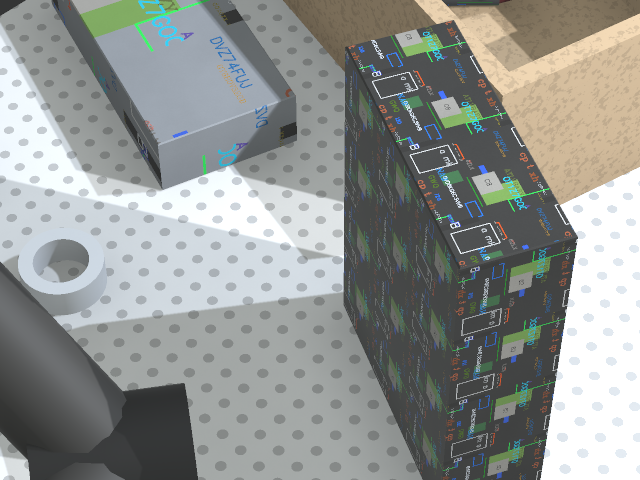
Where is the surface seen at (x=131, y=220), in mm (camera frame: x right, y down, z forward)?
(-111, -12, 1111)

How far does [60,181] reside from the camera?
1132 mm

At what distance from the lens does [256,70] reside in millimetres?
1134

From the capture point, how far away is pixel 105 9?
1.169 meters

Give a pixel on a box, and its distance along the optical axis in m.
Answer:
(451, 257), 0.830 m

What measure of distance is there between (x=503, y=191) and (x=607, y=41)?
8.52 inches

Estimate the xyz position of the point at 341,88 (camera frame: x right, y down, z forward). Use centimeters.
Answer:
(1.3, -9.5, 118.1)

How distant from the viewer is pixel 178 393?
0.704 meters

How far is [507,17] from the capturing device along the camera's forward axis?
1.217 metres

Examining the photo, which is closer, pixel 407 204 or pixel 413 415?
pixel 407 204

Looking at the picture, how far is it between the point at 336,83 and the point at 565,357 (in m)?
0.248

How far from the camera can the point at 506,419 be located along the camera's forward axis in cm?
93.0

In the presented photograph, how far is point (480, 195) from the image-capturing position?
85.0 centimetres

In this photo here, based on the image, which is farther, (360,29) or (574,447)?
(360,29)

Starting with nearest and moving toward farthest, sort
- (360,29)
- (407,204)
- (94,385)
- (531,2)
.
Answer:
(94,385)
(407,204)
(360,29)
(531,2)

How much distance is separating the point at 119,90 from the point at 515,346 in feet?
1.179

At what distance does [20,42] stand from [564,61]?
0.375 m

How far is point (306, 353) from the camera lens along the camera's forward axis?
1.048 metres
